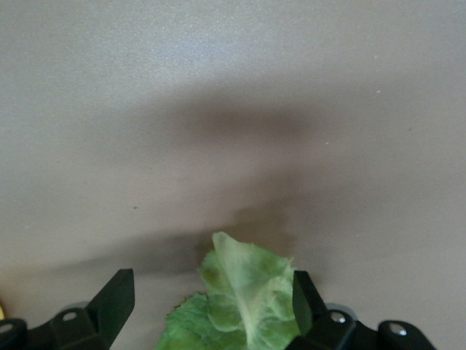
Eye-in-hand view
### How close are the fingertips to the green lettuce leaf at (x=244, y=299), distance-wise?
2.1 cm.

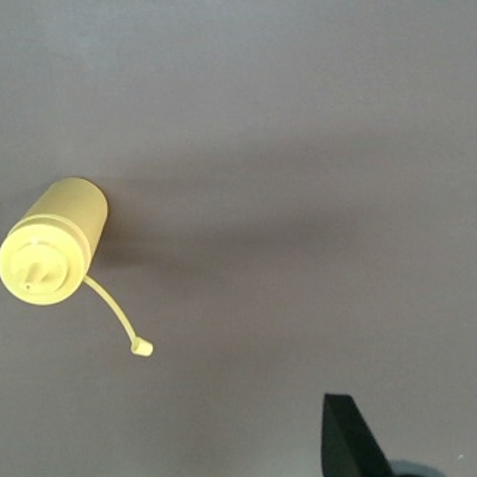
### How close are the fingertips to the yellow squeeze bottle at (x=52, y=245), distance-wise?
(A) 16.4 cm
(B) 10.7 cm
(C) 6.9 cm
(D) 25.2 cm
(D)

